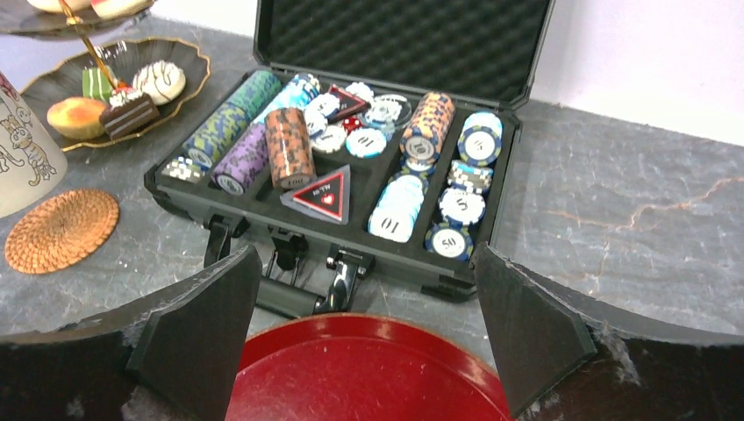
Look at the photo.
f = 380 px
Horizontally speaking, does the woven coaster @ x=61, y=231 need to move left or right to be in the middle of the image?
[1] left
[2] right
2
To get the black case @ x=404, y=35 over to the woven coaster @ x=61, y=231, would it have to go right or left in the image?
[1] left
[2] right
1
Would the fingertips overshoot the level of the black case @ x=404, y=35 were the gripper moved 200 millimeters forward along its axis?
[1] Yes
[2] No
2
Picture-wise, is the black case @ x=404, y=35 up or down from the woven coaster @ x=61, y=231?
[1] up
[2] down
1
